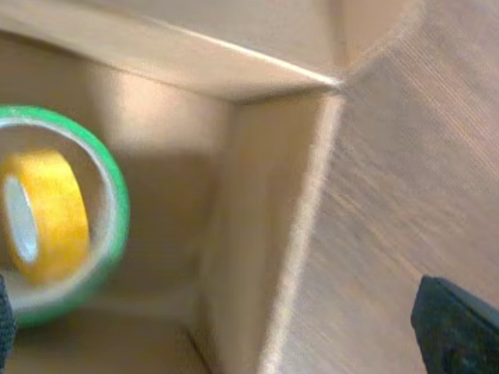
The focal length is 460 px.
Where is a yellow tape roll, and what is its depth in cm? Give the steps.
Position in the image: (44, 210)
Endpoints: (28, 152), (60, 279)
Size in pixels = √((60 - 28)² + (279 - 152)²) = 131 px
Real size ≈ 6.0 cm
Distance from the camera = focal length × real size / size in pixels = 460 × 6.0 / 131 = 21.1 cm
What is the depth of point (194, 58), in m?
0.184
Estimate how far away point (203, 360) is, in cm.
23.2
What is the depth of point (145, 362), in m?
0.215
